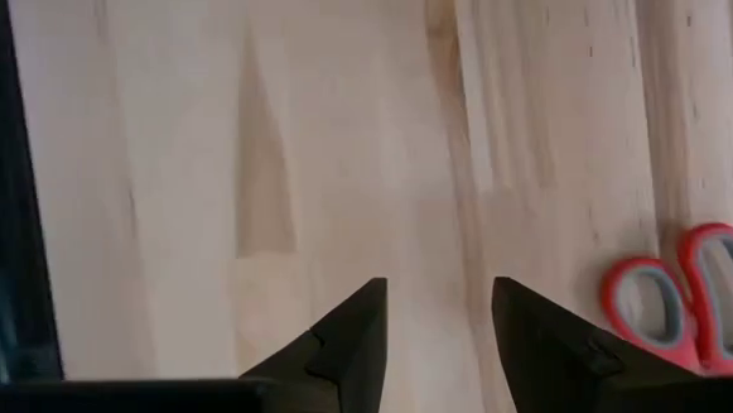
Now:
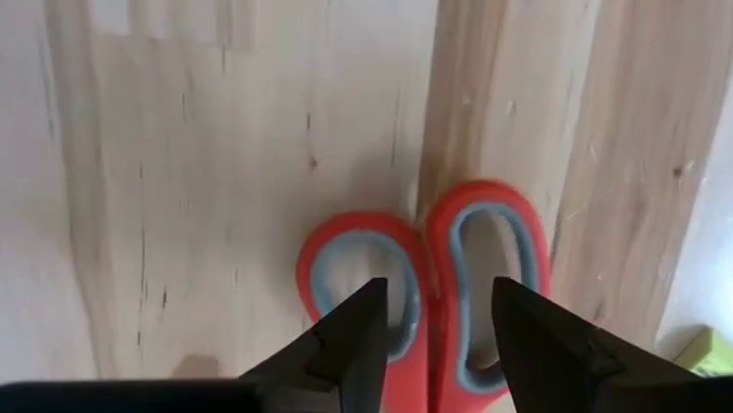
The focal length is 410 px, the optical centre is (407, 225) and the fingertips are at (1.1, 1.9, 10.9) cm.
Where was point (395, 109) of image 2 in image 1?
[636, 197]
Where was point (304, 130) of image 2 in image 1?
[588, 219]
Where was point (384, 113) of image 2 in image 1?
[630, 201]
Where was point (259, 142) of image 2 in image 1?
[564, 231]
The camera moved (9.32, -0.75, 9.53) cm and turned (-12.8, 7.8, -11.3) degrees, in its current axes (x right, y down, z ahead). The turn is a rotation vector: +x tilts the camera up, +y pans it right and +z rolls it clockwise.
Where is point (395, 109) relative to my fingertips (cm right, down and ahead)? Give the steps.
Match in image 1: (636, 197)
Lens distortion: small
With the camera's turn undone = (636, 197) rotated by (12.8, -7.8, 11.3) degrees = (583, 147)
Parallax in x = 583 − 395 = 188 px
Pixels from centre = 583 − 407 = 176 px
Depth = (focal length × move right − pixels from centre × move ahead) ÷ parallax = (410 × 9.32 − 176 × 9.53) ÷ 188 = (3821.2 − 1677.28) ÷ 188 = 2143.92 ÷ 188 = 11.4 cm
Right of the camera = (x − centre x) × depth ÷ focal length = (395 − 407) × 11.4 ÷ 410 = -0.3 cm
Down from the camera = (y − centre y) × depth ÷ focal length = (109 − 225) × 11.4 ÷ 410 = -3.2 cm
Offset = (right, down, depth) − fingertips = (-0.3, -3.2, 11.4) − (1.1, 1.9, 10.9) = (-1.4, -5.1, 0.5) cm
Between the fingers? no
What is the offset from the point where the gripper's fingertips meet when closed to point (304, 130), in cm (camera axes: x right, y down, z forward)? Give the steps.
Match in image 1: (588, 219)
Lens distortion: small
With the camera's turn undone = (588, 219) rotated by (12.8, -7.8, 11.3) degrees = (534, 158)
Parallax in x = 534 − 304 = 230 px
Pixels from centre = 534 − 407 = 127 px
Depth = (focal length × move right − pixels from centre × move ahead) ÷ parallax = (410 × 9.32 − 127 × 9.53) ÷ 230 = (3821.2 − 1210.31) ÷ 230 = 2610.89 ÷ 230 = 11.4 cm
Right of the camera = (x − centre x) × depth ÷ focal length = (304 − 407) × 11.4 ÷ 410 = -2.9 cm
Down from the camera = (y − centre y) × depth ÷ focal length = (130 − 225) × 11.4 ÷ 410 = -2.6 cm
Offset = (right, down, depth) − fingertips = (-2.9, -2.6, 11.4) − (1.1, 1.9, 10.9) = (-4.0, -4.5, 0.5) cm
Between the fingers? no
